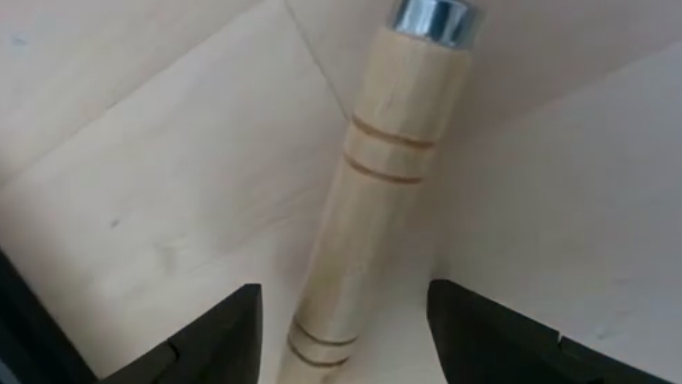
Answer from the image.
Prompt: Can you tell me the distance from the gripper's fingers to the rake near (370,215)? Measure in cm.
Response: 3.2 cm.

